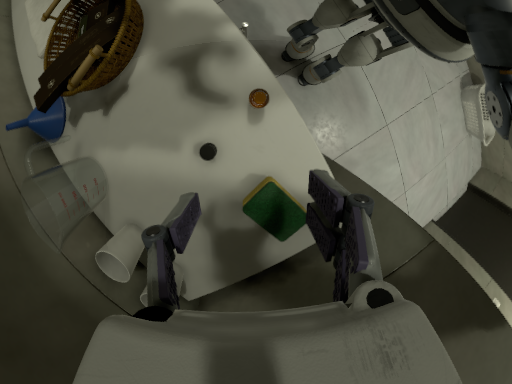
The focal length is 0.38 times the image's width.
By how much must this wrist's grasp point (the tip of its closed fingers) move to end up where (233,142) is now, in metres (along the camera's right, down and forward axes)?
(-0.032, -0.084, 0.147)

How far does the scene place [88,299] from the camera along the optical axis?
0.685ft

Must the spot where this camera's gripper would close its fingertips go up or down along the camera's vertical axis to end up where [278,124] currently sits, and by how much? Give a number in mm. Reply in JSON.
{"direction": "up", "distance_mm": 110}

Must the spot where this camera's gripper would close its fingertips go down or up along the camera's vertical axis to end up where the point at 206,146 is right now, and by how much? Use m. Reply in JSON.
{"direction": "up", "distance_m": 0.076}

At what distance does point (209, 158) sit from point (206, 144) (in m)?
0.021

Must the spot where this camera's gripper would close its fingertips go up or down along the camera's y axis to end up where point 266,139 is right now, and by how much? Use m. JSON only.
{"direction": "up", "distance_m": 0.089}

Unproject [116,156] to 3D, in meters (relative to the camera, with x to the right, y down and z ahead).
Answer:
(-0.243, -0.062, 0.273)

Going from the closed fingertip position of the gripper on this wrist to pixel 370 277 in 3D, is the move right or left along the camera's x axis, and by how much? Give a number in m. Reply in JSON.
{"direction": "right", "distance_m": 0.037}

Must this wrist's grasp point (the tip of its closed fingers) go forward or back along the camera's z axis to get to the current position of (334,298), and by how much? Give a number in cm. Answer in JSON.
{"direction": "back", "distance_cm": 5.5}

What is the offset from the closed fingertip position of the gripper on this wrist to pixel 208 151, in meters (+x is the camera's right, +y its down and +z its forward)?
(-0.066, -0.069, 0.135)

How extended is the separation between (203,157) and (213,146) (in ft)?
0.070

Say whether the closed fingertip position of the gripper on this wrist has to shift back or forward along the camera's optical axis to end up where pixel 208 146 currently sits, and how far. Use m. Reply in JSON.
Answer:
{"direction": "forward", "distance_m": 0.132}

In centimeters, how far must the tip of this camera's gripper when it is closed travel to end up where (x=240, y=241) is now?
23.5

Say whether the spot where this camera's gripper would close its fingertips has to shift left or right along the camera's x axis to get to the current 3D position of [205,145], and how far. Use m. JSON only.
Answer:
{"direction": "left", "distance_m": 0.070}

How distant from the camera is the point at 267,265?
1.238ft

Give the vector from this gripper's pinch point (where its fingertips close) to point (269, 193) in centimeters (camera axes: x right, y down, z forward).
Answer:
(2.1, -1.0, 14.7)

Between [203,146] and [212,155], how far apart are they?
0.72 inches

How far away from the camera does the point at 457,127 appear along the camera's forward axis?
103.8 centimetres

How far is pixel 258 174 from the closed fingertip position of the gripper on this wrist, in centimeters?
17.3

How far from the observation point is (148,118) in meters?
0.253
